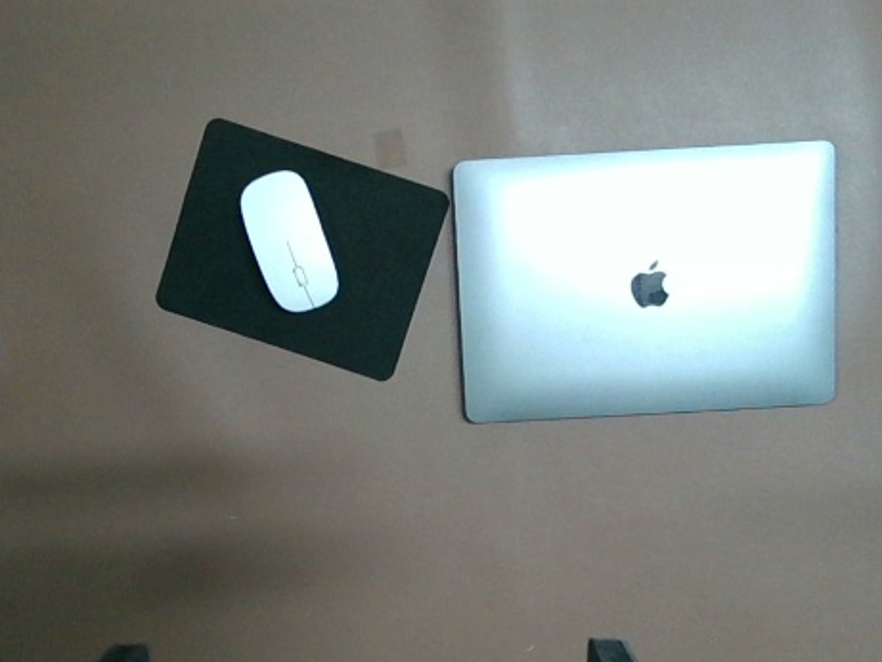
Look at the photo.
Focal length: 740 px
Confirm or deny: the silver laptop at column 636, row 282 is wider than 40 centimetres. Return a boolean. False
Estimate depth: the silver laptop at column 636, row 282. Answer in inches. From the lens, the silver laptop at column 636, row 282 is about 23.4 inches away.
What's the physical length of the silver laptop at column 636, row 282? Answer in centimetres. At its longest, the silver laptop at column 636, row 282 measures roughly 29.9 centimetres.
